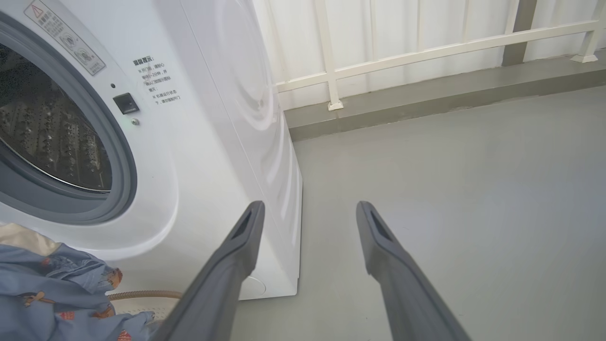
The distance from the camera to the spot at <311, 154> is 0.937 m.
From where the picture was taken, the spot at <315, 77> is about 0.971 m away.
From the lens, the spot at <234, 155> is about 0.298 m away.
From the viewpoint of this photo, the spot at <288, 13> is 0.863 m away.
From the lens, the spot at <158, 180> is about 0.327 m away.
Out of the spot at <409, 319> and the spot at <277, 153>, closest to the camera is the spot at <409, 319>.
